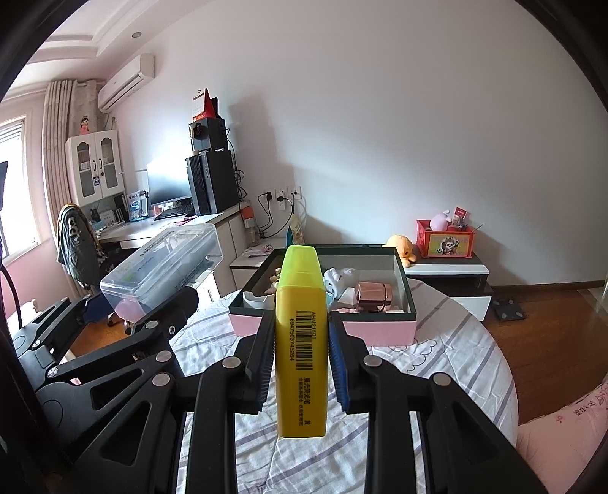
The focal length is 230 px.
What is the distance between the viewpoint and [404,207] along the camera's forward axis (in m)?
1.292

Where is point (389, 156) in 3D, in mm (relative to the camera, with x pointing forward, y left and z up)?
(1199, -522, 603)

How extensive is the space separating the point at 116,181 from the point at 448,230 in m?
2.816

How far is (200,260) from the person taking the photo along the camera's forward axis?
14.9cm

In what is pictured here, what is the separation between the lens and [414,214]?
50.86 inches

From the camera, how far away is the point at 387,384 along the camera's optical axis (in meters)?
0.064

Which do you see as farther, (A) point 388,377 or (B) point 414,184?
(B) point 414,184

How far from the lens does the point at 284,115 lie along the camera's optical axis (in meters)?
1.248

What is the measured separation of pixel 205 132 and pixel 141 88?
125.3cm

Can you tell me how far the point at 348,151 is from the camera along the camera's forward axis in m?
1.251

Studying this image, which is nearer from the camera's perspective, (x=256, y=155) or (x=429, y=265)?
(x=429, y=265)

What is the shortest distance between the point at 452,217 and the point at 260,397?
1.510 m

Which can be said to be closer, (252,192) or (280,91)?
(280,91)

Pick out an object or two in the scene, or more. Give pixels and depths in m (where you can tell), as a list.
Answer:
- storage box [374, 332]: 0.298 m
- cylinder [374, 296]: 0.328 m
- highlighter [302, 342]: 0.101 m
- plastic box [159, 262]
- monitor [169, 188]: 1.485 m
- cloth [437, 361]: 0.255 m

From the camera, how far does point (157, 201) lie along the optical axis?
1.561 m

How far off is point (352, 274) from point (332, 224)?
1077 mm

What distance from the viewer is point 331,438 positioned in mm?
192

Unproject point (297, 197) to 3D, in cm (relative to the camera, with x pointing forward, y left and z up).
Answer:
(144.6, 1.1, 39.8)
